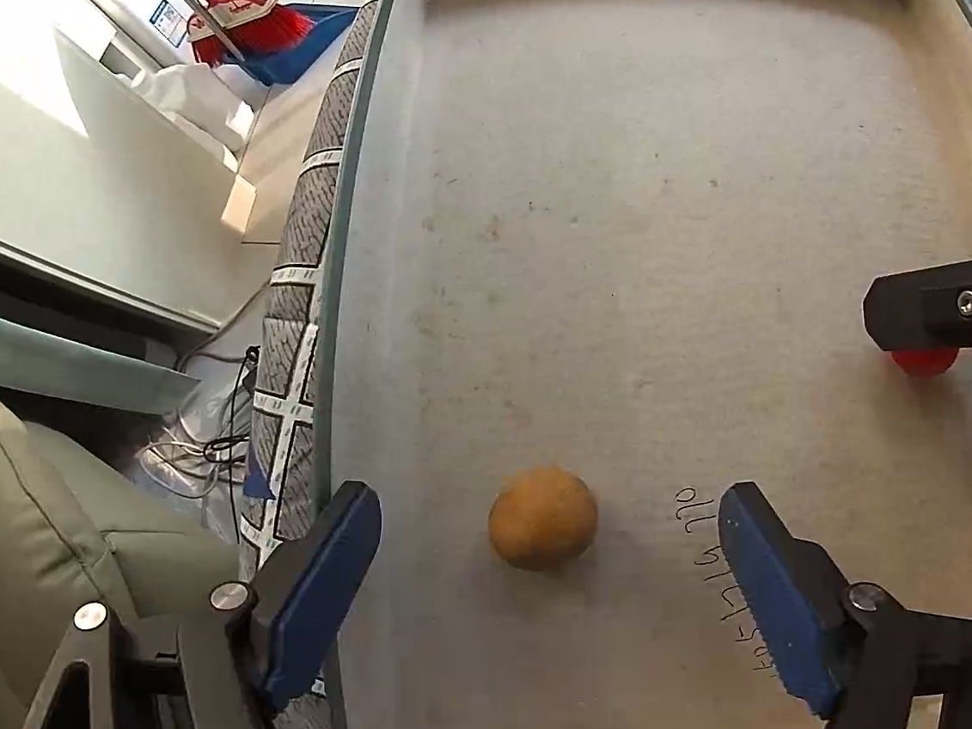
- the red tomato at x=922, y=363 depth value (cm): 12
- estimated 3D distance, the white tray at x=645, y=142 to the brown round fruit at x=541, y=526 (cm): 11
